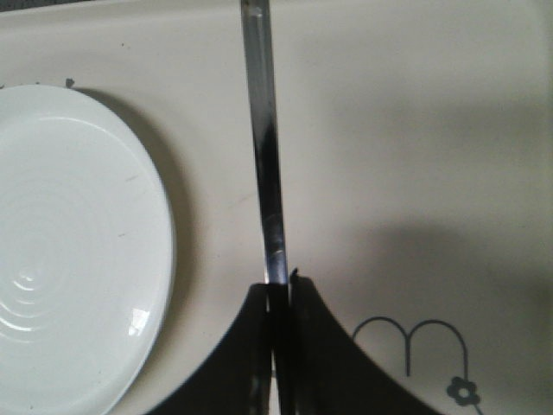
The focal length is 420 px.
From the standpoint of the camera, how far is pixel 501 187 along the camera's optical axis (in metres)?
0.181

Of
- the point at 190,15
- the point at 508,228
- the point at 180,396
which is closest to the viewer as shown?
the point at 180,396

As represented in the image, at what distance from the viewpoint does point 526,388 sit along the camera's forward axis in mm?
168

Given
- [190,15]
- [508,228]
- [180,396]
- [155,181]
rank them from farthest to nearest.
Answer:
1. [190,15]
2. [155,181]
3. [508,228]
4. [180,396]

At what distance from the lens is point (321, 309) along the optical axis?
0.096m

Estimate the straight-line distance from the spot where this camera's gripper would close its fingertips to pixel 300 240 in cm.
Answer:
8.4

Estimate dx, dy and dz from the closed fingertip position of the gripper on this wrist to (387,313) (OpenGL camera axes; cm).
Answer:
(4.6, -1.8, -6.9)

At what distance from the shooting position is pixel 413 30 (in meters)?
0.199

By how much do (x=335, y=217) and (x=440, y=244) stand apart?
0.046m

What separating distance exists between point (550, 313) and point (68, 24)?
28.2cm

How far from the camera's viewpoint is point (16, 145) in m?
0.243

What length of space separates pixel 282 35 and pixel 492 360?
0.572 feet

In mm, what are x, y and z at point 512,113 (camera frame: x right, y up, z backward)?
(102, 36, -184)

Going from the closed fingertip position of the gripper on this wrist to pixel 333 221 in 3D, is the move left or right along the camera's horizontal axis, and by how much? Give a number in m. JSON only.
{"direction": "right", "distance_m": 0.025}

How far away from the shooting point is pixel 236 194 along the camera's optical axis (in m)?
0.210

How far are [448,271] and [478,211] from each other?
0.093 feet

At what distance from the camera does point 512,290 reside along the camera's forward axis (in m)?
0.175

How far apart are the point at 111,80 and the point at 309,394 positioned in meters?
0.215

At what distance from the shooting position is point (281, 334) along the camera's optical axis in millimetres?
102

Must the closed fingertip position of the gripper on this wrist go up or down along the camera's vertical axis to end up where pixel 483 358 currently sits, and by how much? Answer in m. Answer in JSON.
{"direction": "down", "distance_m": 0.033}

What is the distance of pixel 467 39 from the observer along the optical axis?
19.3cm

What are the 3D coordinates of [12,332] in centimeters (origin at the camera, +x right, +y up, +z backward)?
(-14.0, -7.2, -22.9)

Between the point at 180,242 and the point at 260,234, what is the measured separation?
0.138 ft

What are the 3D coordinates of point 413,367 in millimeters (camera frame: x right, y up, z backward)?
(59, -71, -180)

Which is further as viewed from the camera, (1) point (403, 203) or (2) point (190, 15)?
(2) point (190, 15)

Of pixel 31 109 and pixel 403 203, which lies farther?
pixel 31 109

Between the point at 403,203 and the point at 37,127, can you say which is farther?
the point at 37,127
